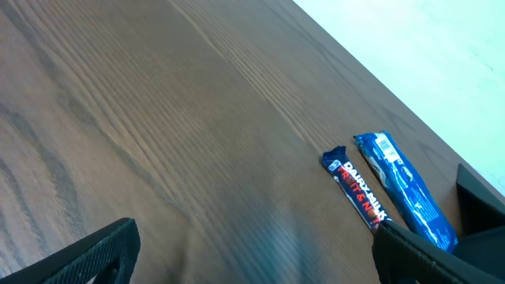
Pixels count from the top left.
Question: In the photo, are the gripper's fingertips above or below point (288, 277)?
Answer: above

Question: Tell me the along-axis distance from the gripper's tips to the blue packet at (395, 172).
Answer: 8.3 in

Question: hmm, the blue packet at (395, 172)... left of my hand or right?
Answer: right

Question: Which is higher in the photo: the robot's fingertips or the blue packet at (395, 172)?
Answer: the blue packet at (395, 172)

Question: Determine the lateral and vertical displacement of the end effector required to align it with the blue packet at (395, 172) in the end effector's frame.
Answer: 7.3 in right, 4.3 in down

